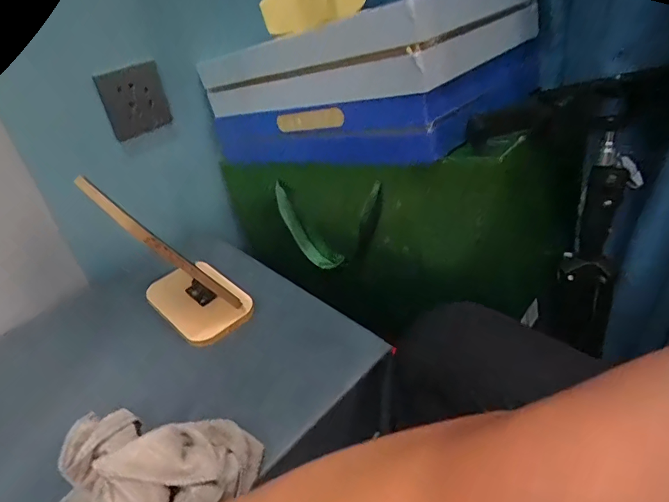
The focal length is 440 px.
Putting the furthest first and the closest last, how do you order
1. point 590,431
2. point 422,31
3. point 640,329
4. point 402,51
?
point 422,31, point 640,329, point 402,51, point 590,431

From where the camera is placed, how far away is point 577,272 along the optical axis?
0.524m

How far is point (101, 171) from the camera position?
0.608 meters

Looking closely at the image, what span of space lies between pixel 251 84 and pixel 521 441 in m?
0.554

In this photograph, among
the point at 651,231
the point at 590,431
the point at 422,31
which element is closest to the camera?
the point at 590,431

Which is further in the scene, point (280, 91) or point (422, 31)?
point (422, 31)

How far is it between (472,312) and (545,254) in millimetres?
165

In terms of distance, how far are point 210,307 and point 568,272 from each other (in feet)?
1.461

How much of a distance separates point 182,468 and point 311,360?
0.193 meters

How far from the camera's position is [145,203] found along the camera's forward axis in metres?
0.653

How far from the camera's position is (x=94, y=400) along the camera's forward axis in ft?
1.689

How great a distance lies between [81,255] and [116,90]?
233mm

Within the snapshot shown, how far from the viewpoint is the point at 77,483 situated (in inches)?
14.43

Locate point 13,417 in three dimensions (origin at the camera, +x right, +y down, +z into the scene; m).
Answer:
(-0.363, 0.189, 0.493)

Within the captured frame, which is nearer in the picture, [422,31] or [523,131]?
[523,131]

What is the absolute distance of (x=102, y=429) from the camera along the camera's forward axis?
1.243ft

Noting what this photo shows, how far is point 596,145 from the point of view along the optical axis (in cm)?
46.2

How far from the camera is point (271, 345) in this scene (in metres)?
0.534

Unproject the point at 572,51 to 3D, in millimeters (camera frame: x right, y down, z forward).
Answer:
(280, -234, 513)

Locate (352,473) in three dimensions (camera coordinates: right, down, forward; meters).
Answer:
(0.008, 0.104, 0.204)

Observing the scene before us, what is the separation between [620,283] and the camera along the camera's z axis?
1.757 feet

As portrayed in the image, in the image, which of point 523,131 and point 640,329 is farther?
point 640,329

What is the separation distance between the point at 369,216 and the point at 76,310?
0.420 m
